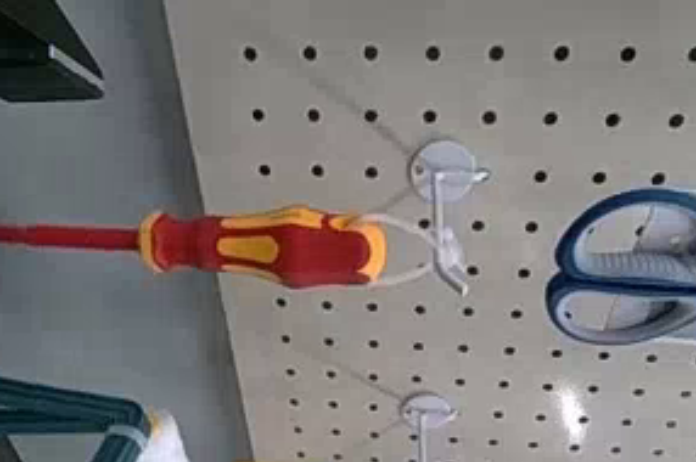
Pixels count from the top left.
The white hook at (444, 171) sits 26.9cm from the camera.
